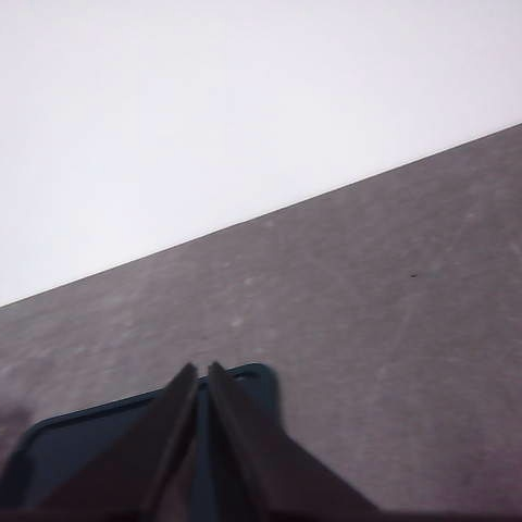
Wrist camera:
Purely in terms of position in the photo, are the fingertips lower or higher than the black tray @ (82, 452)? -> higher
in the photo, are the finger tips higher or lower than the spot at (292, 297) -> lower
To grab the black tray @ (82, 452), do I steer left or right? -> left
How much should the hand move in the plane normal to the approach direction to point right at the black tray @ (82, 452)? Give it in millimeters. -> 108 millimeters to the left and 254 millimeters down
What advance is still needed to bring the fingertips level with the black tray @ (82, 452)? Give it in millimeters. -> 250 millimeters
